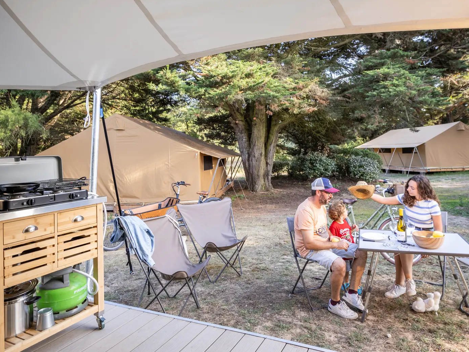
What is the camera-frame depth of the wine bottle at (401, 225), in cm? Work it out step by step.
Edge pixels: (400, 208), (401, 242)
True span across the view ~ 28.5 cm
Span in pixels = sqrt((401 - 400)**2 + (242 - 208)**2) = 34 px
Focal length ~ 350 px
Depth = focal length * true span / span in pixels = 350 * 28.5 / 34 = 293.4 cm
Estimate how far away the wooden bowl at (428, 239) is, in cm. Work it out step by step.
Edge pixels: (412, 236), (443, 240)
True span across the view ~ 23.1 cm
Span in pixels = sqrt((443 - 412)**2 + (240 - 236)**2) = 31 px
Depth = focal length * true span / span in pixels = 350 * 23.1 / 31 = 260.8 cm
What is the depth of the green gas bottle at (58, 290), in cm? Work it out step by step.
Edge pixels: (61, 269), (61, 318)
True span across the view ~ 29.7 cm
Span in pixels = 318 - 269 = 49 px
Depth = focal length * true span / span in pixels = 350 * 29.7 / 49 = 212.1 cm
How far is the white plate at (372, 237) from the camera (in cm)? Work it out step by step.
Edge pixels: (360, 235), (387, 237)
True span across the view ~ 21.9 cm
Span in pixels = sqrt((387 - 360)**2 + (237 - 235)**2) = 27 px
Depth = focal length * true span / span in pixels = 350 * 21.9 / 27 = 283.9 cm
